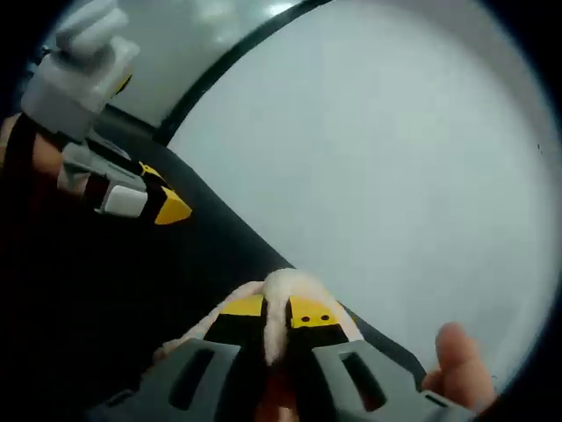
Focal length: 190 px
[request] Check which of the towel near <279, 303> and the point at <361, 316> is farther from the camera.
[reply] the point at <361, 316>
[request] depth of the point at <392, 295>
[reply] 15.9 inches
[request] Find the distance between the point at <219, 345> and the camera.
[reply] 2.2 inches
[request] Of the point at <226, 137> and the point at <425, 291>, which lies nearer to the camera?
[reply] the point at <425, 291>
